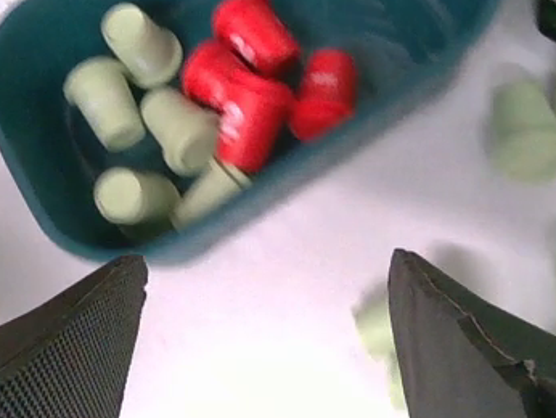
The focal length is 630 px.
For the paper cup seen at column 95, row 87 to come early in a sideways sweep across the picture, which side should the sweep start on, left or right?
Left.

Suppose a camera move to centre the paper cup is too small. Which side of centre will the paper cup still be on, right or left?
Left.

